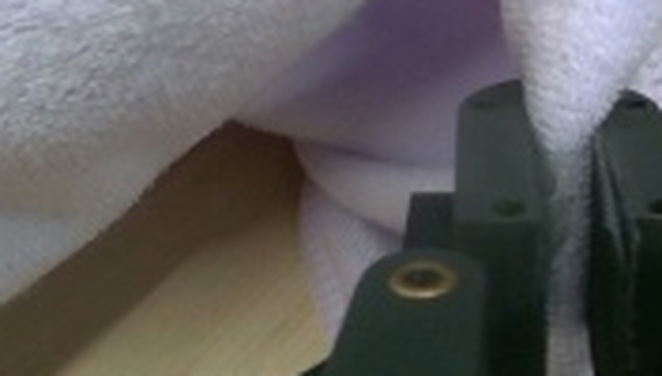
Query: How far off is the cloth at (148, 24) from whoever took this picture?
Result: 4 inches
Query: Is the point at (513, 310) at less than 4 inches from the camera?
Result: yes
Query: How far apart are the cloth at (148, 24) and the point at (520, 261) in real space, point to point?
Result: 2 inches
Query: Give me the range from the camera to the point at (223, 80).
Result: 4 inches
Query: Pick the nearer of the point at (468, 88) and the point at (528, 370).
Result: the point at (528, 370)
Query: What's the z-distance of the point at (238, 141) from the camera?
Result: 7 inches
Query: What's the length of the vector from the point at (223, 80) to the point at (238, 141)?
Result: 3 inches
